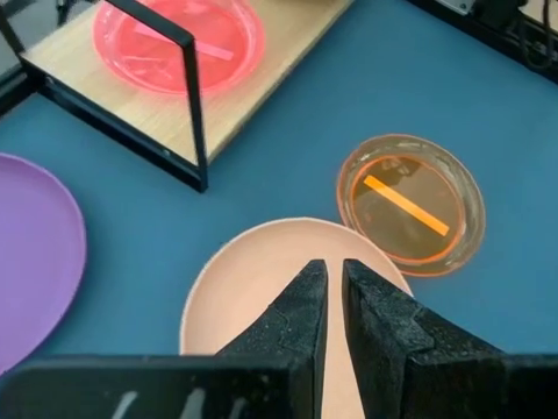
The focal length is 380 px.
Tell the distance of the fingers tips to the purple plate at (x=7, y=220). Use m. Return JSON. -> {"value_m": 0.331}
